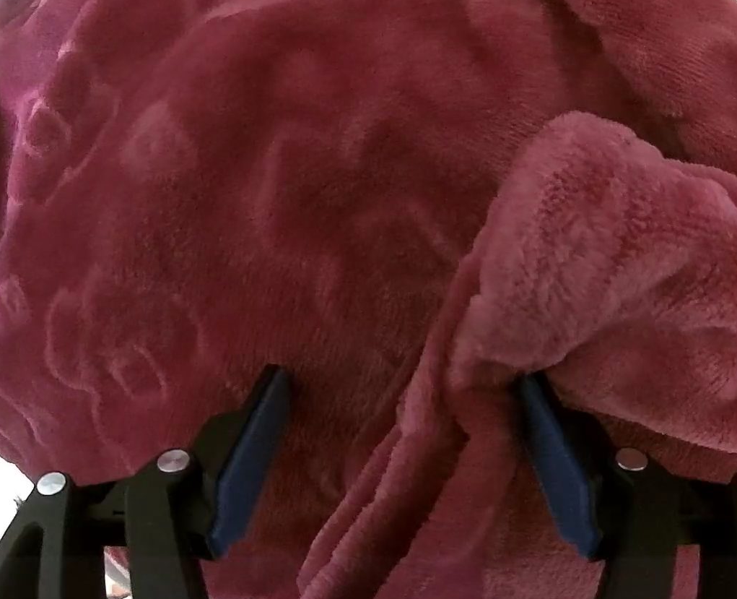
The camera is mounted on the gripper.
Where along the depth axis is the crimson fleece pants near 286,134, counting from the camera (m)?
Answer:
0.116 metres
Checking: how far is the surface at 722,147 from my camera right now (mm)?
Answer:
80 millimetres
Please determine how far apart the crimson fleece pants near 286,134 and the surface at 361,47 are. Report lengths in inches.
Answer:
1.3 inches
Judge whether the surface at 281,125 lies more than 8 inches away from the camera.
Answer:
no
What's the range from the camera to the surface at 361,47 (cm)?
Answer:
11.0 centimetres
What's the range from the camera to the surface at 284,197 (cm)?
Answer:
11.5 centimetres
